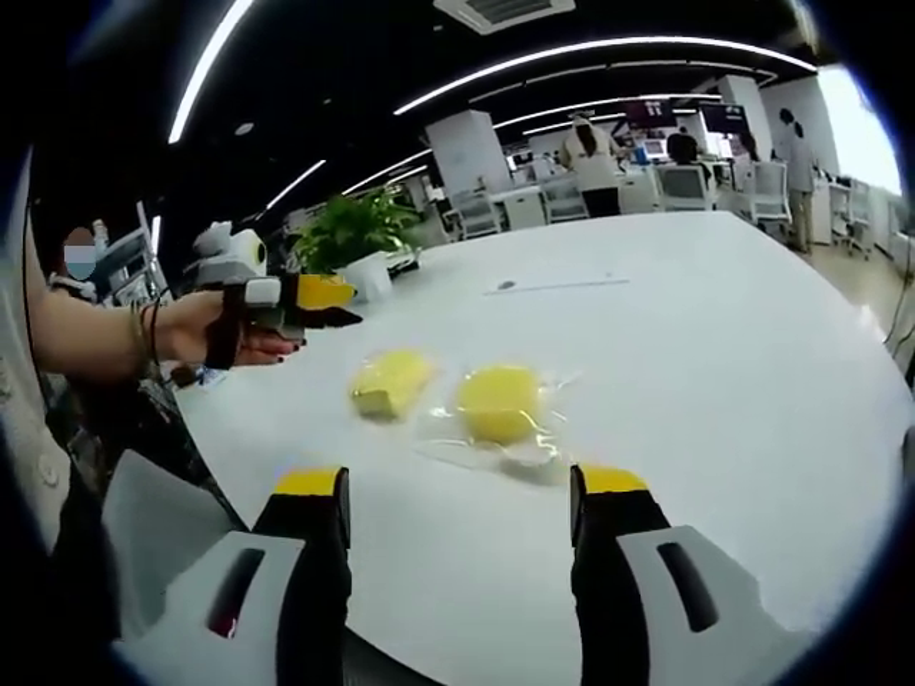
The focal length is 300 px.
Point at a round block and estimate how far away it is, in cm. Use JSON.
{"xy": [501, 402], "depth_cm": 26.6}
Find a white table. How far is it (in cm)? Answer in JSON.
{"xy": [714, 329], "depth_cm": 27.7}
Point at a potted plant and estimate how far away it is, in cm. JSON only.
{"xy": [362, 237], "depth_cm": 76.8}
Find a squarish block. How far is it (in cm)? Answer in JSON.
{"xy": [388, 385], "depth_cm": 34.7}
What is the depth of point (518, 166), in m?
5.175
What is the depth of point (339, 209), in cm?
73.4
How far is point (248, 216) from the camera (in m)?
4.477
